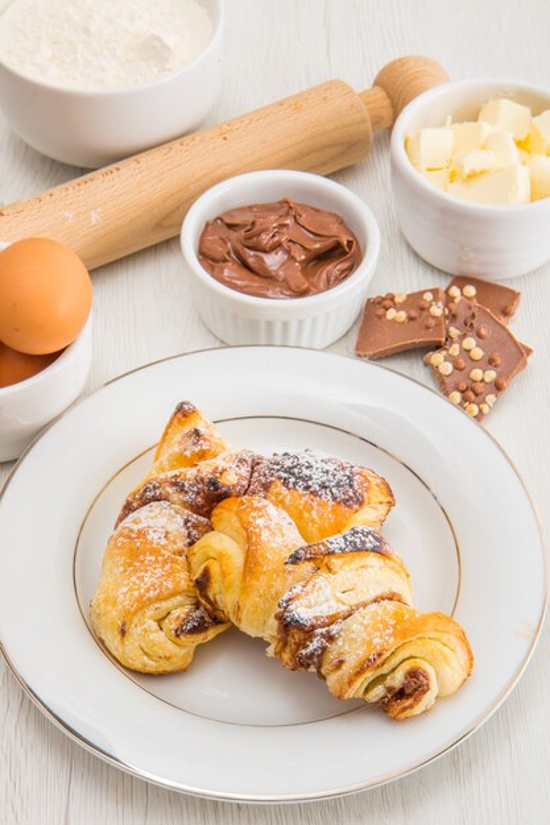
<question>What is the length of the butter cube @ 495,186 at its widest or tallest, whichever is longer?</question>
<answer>38 mm</answer>
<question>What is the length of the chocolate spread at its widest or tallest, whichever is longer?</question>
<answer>75 mm</answer>
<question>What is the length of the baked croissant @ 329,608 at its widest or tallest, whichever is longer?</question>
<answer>108 mm</answer>
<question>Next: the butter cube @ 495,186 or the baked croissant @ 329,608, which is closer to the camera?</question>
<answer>the baked croissant</answer>
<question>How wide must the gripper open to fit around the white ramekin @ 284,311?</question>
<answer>85 mm</answer>
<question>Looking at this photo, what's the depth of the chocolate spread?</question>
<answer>732 mm</answer>
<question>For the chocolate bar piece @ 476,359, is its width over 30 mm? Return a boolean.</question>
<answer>true</answer>
